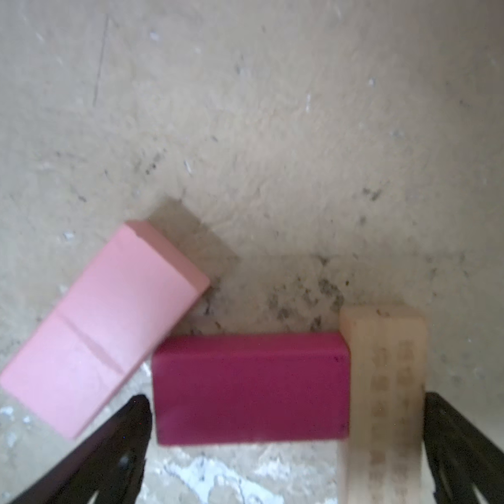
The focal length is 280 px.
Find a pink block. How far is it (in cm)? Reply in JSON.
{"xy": [140, 286], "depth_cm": 8.3}
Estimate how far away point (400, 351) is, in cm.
8.9
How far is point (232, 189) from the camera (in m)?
0.095
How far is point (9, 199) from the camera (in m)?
0.092
